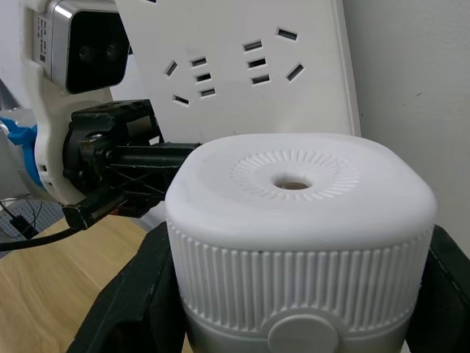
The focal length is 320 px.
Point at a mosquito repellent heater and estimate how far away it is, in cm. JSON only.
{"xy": [301, 230], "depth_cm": 5.7}
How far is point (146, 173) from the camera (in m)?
0.138
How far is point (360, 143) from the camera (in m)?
0.089
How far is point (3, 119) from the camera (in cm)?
16.5
